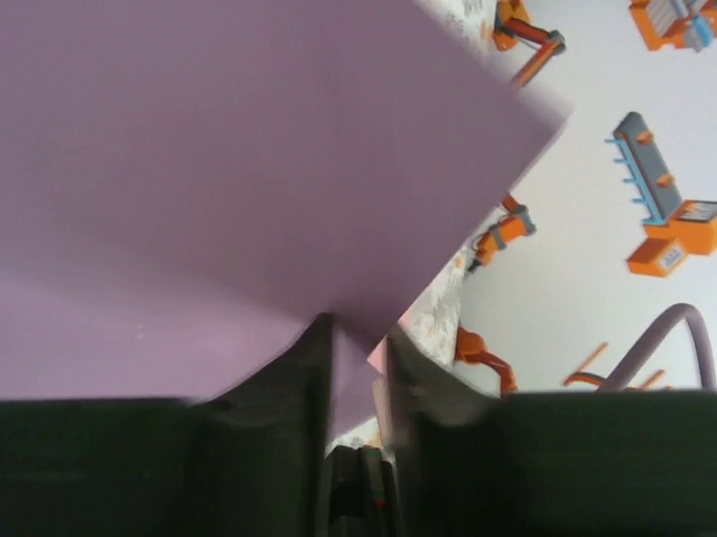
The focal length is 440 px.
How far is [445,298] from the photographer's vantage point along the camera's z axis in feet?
2.224

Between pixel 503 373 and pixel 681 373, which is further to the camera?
pixel 503 373

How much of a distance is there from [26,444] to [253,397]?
52 mm

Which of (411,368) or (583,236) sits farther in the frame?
(583,236)

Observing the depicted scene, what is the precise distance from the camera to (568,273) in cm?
71.9

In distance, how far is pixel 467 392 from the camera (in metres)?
0.084

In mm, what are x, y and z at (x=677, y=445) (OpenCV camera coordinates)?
(23, 13, 31)

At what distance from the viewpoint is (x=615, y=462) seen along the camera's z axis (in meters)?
0.030

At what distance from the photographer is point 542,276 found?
2.429ft

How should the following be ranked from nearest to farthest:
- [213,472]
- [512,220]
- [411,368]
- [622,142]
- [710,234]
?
[213,472] < [411,368] < [710,234] < [622,142] < [512,220]

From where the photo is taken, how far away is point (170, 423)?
39mm

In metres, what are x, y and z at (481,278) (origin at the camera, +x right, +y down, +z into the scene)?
(0.230, 0.016, 0.795)

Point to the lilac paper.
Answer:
(224, 169)

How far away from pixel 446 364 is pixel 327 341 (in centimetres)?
64.5

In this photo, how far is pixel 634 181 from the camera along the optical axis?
2.164 ft

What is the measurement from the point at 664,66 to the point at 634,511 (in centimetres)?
80.1

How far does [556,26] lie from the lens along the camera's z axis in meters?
0.697

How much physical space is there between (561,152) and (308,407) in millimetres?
737
